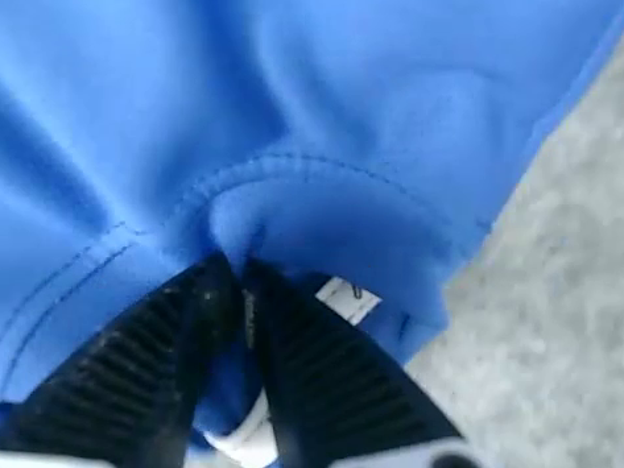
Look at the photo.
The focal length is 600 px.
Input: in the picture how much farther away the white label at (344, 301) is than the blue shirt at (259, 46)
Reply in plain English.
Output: 26mm farther.
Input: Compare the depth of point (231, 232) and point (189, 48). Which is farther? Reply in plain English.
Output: Point (231, 232), I'd say.
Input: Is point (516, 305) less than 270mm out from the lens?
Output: Yes.
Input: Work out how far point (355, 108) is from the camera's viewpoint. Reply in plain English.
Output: Approximately 103mm.
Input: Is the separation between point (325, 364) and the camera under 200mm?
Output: Yes.
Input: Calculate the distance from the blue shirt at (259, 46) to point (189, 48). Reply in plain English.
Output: My estimate is 12mm.
